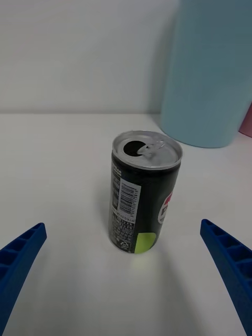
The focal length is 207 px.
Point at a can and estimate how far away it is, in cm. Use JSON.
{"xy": [141, 194], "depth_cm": 14.6}
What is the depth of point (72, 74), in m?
0.402
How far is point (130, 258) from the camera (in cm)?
18.8
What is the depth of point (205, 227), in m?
0.141
